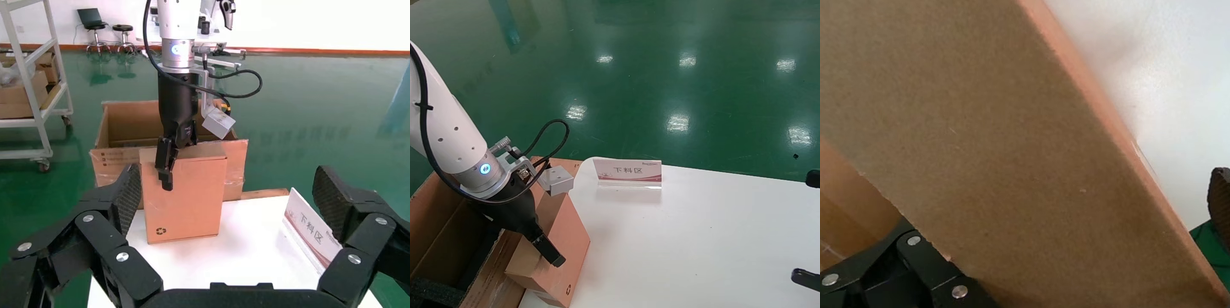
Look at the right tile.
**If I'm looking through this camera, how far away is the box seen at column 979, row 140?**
0.082 m

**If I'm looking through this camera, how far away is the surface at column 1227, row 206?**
0.133 m

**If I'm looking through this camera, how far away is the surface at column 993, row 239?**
0.094 m

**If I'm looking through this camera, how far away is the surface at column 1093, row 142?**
0.079 m

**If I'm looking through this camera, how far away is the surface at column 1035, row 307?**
0.103 m

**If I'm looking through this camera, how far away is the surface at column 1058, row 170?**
0.083 m

